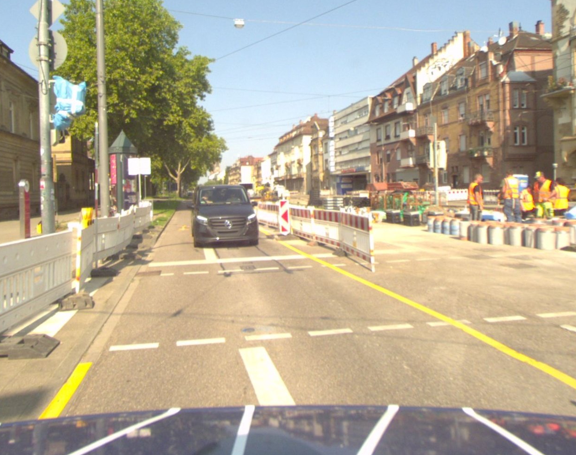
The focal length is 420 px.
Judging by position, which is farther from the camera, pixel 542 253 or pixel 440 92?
pixel 440 92

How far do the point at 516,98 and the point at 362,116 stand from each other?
32794 millimetres

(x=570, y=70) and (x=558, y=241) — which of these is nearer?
(x=558, y=241)

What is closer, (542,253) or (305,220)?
(542,253)

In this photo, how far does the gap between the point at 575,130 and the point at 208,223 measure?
1242 inches

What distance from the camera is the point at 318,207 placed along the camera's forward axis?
31716 mm

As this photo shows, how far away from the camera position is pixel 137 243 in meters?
14.0

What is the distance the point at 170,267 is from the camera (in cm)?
992

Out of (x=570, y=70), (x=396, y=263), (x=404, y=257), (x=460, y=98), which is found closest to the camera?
(x=396, y=263)

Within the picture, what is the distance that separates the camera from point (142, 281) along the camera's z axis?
8.28m

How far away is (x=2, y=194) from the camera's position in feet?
78.4

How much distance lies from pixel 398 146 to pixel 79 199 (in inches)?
1662

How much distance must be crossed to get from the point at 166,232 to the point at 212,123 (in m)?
19.6

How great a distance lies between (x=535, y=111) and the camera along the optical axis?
4098 cm

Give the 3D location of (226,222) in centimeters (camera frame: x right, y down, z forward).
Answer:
(-177, -17, 1179)

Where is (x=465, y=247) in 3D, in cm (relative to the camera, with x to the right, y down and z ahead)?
(474, 48, 1211)

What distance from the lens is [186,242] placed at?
48.0 ft

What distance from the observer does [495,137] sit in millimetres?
41926

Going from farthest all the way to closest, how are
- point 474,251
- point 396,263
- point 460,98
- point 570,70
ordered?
point 460,98, point 570,70, point 474,251, point 396,263

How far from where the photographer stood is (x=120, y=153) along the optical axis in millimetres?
23197

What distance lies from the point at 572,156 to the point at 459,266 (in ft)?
98.8

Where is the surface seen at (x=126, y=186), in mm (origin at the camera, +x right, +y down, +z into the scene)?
(-9382, -2356, 23588)

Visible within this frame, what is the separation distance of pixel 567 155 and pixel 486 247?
2731 centimetres
